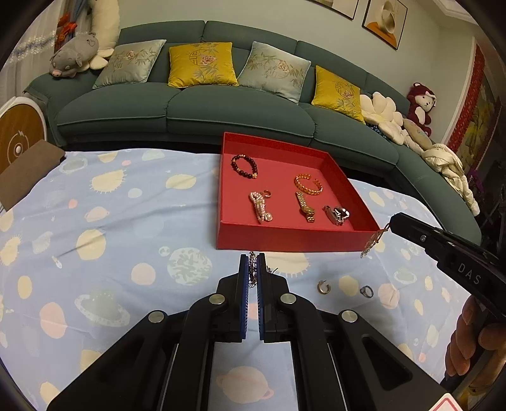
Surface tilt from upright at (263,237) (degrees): 2
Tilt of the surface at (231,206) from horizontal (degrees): 2
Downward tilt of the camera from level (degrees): 42
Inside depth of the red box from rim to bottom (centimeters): 4.7
